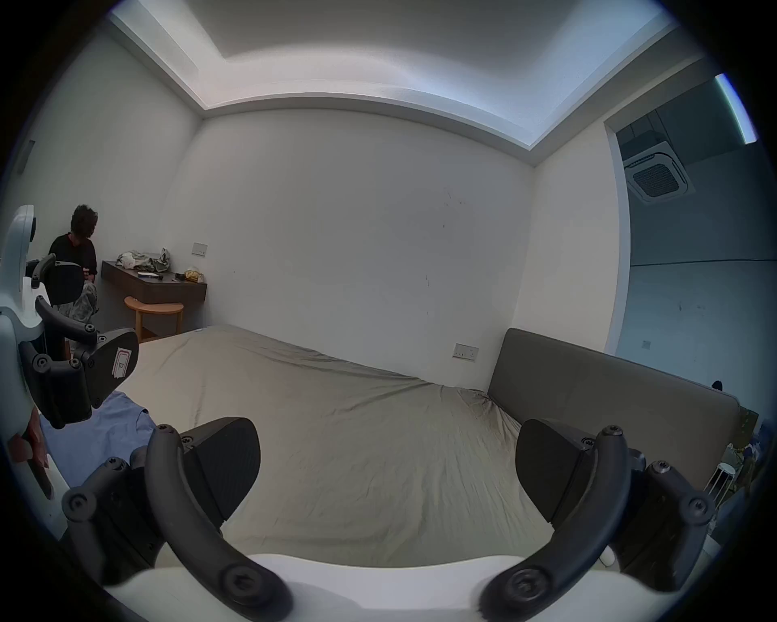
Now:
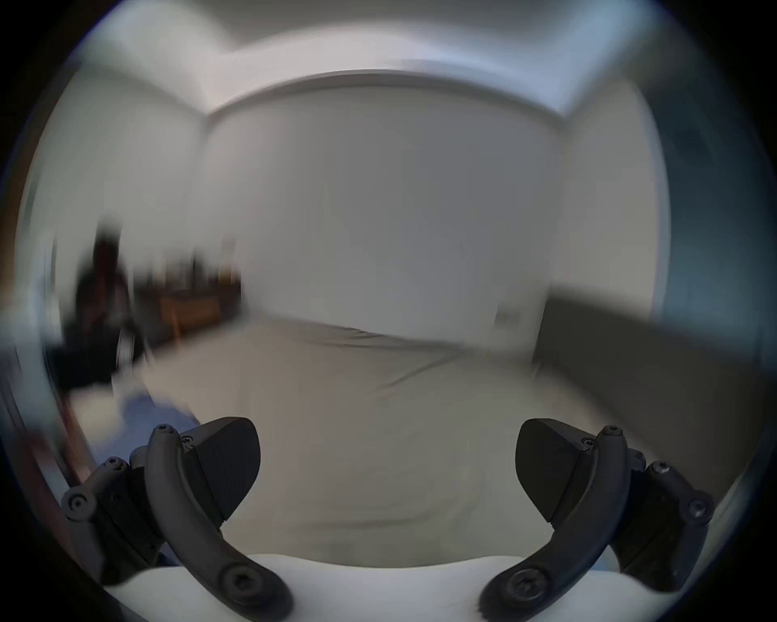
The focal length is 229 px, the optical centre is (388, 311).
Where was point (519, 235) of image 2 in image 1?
[483, 278]
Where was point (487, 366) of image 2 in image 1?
[442, 398]
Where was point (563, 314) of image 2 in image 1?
[521, 350]
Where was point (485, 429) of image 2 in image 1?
[441, 456]
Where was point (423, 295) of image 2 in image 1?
[386, 325]
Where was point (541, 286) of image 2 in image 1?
[499, 327]
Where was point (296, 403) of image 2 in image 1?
[255, 419]
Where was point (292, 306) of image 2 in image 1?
[254, 320]
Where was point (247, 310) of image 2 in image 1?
[209, 317]
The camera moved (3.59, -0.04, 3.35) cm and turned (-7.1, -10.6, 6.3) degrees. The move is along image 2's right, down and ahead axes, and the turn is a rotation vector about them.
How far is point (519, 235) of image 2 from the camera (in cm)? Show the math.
Same point in image 1: (483, 278)
Lens distortion: too large to triangulate
Depth: about 125.4 cm
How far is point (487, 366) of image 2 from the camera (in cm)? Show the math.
Same point in image 1: (442, 398)
Lens distortion: small
With the camera's turn undone = (442, 398) rotated by (7.1, 10.6, -6.3) degrees = (494, 363)
Shift in x = 494 - 487 = 7 px, too small to triangulate
Depth: about 108.4 cm
